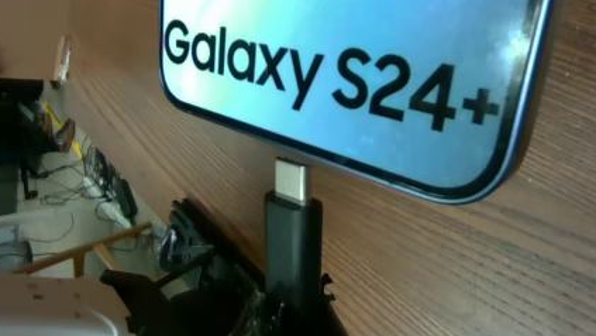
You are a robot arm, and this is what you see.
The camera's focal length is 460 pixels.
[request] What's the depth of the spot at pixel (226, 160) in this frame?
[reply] Depth: 48.3 cm.
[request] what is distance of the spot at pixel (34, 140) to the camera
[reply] It's 316.6 cm away.
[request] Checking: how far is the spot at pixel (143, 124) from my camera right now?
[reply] About 60.5 cm from the camera.
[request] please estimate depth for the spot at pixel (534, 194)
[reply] Somewhere near 27.1 cm.
